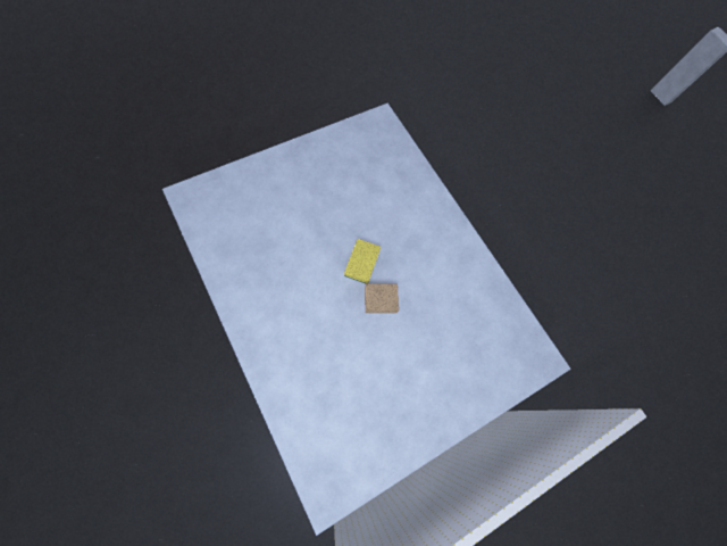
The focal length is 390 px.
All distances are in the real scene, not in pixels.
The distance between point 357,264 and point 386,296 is 0.116 m.
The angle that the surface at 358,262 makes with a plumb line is 90°.
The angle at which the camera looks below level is 69°.
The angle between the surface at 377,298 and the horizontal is 0°.
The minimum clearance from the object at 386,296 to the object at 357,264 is 0.009 m.
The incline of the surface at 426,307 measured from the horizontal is 0°.
